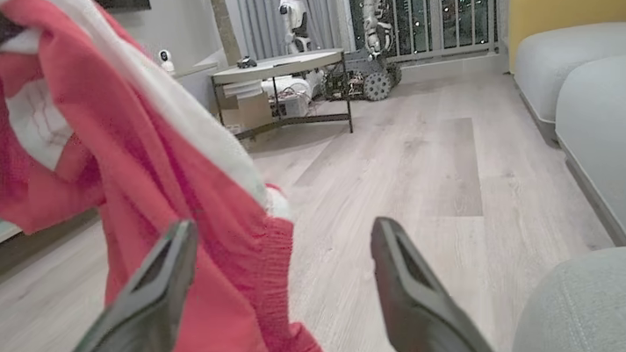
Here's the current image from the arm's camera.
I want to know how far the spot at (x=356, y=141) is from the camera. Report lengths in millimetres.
about 2298 millimetres
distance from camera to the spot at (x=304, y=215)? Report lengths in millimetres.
about 1545 millimetres
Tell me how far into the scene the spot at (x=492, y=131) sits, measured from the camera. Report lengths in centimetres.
about 209.5 centimetres
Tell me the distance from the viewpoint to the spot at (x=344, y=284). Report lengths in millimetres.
about 1125 millimetres
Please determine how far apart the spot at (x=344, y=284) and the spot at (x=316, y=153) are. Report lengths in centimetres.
about 117.0 centimetres
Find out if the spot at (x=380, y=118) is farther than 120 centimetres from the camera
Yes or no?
yes
